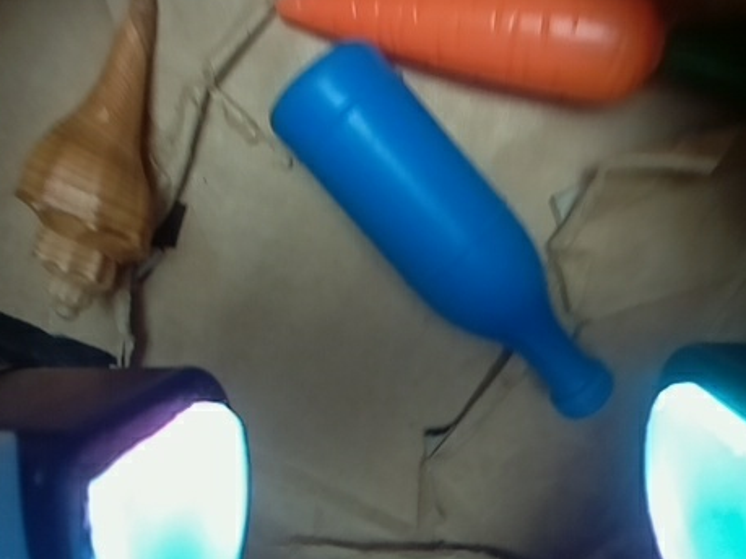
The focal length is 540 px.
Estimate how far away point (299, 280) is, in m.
0.150
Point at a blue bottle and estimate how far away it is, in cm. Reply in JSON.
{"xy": [355, 125], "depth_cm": 12.3}
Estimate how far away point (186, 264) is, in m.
0.148
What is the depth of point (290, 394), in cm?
15.5
